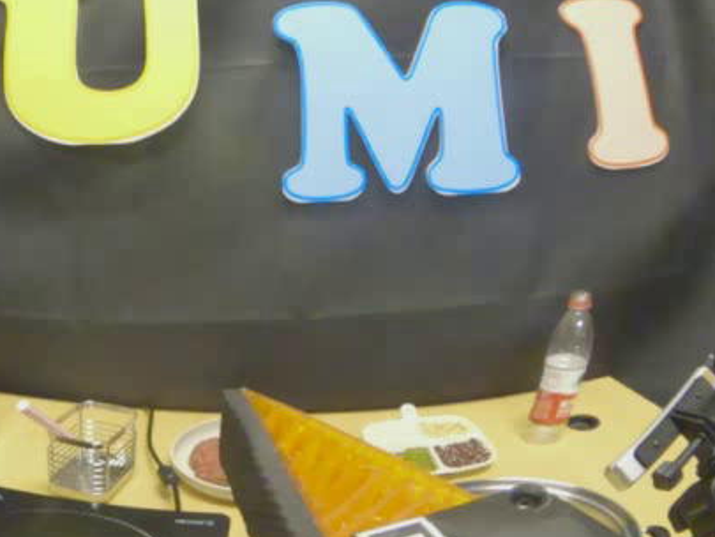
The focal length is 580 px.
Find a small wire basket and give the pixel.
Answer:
(89,447)

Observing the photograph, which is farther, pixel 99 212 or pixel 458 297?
pixel 458 297

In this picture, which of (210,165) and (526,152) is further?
(526,152)

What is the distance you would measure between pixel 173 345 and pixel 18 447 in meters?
0.286

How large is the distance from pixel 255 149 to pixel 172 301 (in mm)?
280

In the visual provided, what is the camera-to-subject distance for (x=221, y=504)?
0.617 m

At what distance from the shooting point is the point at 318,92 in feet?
2.617

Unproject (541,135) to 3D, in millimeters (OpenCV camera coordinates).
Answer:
(319, -215, 882)

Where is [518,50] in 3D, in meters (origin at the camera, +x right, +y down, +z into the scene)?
(0.299, -0.366, 0.857)

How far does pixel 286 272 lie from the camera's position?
830 mm

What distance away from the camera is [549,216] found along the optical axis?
90.1cm

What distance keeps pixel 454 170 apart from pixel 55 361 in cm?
69.8

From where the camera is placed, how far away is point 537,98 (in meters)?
0.874

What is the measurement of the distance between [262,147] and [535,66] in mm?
492

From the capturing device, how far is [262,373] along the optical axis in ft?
2.792

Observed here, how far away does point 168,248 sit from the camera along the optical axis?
786 mm

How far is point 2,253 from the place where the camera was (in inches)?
28.74

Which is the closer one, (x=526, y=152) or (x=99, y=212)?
(x=99, y=212)
